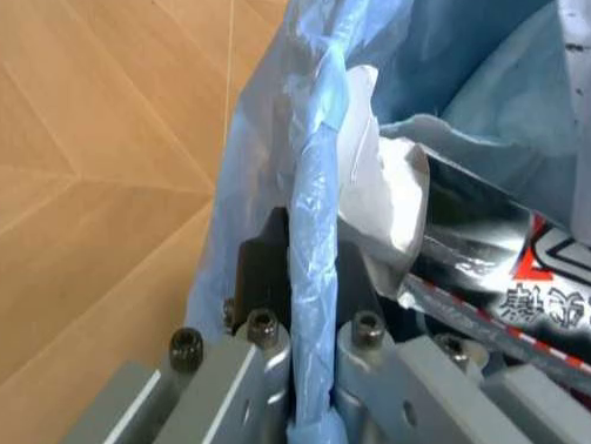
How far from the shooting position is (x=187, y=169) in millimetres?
585

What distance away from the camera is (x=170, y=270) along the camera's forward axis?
0.507 metres

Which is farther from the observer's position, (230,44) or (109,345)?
(230,44)

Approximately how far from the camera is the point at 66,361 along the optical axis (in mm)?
427

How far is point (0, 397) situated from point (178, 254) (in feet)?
0.778

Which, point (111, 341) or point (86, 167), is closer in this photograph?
point (111, 341)

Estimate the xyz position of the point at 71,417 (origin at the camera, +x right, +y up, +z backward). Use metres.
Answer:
(-0.254, -0.166, -0.405)

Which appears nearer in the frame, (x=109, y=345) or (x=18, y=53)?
(x=109, y=345)

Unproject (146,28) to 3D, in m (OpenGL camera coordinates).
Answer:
(-0.283, 0.275, -0.702)

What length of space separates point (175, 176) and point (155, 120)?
0.310 ft

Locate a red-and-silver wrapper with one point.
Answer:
(545, 300)

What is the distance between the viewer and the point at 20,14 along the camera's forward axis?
0.644 meters

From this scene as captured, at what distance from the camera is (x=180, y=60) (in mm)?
685

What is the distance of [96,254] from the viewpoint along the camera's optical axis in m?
0.491

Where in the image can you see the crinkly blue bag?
[318,169]

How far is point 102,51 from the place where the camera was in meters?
0.652

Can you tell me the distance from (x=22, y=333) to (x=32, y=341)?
0.015 meters

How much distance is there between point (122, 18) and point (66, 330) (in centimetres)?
47.1

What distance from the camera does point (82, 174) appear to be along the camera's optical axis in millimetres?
536
